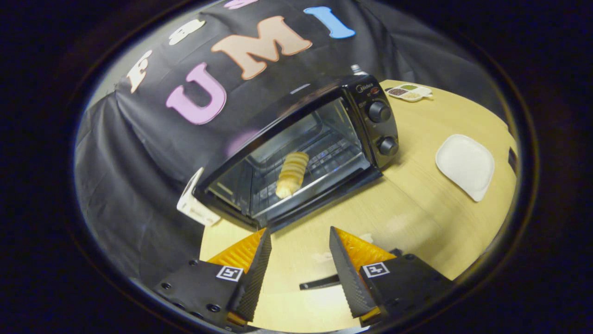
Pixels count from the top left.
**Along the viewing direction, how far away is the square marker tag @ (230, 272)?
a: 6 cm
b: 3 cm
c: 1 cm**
a: 6 cm

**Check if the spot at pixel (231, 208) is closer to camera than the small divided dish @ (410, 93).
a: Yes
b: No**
a: Yes

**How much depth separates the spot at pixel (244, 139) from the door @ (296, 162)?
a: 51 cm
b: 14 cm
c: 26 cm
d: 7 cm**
d: 7 cm

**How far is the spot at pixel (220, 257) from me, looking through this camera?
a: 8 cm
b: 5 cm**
a: 8 cm

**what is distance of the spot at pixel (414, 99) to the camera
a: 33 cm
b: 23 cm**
a: 33 cm

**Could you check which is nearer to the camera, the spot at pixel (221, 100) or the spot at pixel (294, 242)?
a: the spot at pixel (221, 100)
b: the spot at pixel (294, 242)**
b: the spot at pixel (294, 242)

